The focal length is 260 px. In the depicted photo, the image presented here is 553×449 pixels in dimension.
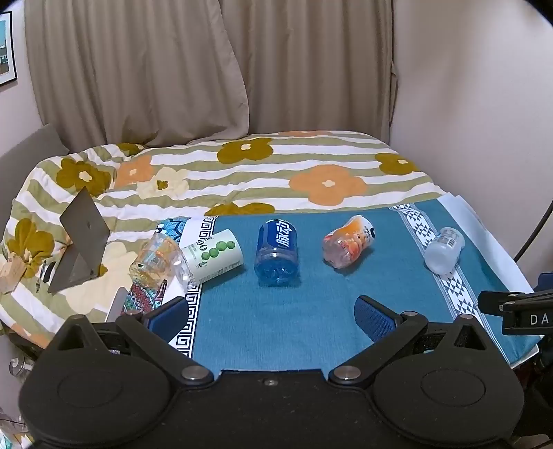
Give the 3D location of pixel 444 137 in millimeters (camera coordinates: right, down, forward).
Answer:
(799, -474, 919)

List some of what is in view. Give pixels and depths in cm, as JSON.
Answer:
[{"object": "blue cup", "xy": [277, 254], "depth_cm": 35.9}, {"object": "stand", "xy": [81, 242], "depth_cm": 60.5}, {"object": "blue cloth", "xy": [277, 318], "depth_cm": 35.0}, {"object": "frosted white cup", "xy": [444, 250], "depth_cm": 34.9}, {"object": "orange cup", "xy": [347, 245], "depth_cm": 37.2}, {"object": "flowered quilt", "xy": [242, 169], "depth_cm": 105.1}]

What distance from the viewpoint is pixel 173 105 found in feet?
4.125

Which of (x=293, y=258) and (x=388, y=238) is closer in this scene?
(x=293, y=258)

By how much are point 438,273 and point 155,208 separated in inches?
35.65

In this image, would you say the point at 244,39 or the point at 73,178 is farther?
the point at 244,39

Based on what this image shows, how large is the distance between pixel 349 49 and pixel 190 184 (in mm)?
1184

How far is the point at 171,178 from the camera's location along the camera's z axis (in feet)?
3.492

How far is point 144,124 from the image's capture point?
1348 mm

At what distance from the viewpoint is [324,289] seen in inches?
15.08

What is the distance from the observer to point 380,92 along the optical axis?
4.185 feet

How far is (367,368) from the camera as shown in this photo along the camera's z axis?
6.2 cm

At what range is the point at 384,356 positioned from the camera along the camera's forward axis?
0.067 metres

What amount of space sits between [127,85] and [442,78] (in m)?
1.644

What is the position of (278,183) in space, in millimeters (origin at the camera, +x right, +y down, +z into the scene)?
(30, -216, 960)

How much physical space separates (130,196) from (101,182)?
0.934 feet

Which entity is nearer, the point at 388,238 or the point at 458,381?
the point at 458,381

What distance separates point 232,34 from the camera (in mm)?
1005
